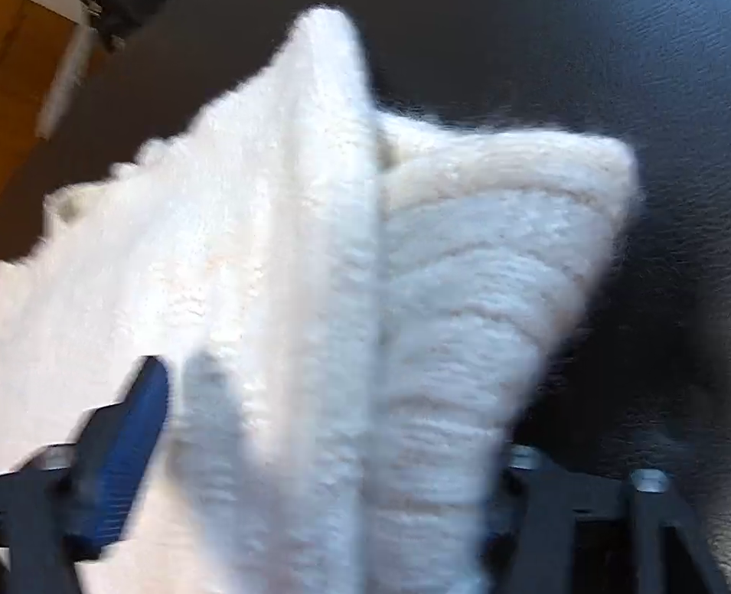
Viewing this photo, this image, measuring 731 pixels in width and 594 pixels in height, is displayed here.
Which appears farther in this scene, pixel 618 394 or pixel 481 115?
pixel 481 115

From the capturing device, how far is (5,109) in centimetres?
102.4

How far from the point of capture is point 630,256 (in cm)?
11.9

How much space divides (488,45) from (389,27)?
0.057 m

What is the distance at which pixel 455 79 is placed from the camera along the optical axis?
0.541ft

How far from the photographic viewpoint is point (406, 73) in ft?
0.594

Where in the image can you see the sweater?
(330,308)

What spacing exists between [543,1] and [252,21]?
20.7cm

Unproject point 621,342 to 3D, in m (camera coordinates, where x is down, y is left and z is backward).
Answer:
(0.014, -0.071, -0.117)

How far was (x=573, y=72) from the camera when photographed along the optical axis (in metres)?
0.135

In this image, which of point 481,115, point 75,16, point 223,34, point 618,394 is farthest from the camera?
point 75,16

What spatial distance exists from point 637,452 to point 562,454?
0.022m

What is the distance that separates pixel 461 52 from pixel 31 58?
155.7cm

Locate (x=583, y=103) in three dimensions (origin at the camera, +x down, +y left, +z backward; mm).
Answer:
(-59, -73, -132)

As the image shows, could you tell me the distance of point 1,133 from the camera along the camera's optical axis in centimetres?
101.9

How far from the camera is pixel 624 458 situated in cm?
10.9

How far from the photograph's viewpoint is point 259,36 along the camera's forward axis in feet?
0.845

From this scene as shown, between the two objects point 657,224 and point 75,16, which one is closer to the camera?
point 657,224
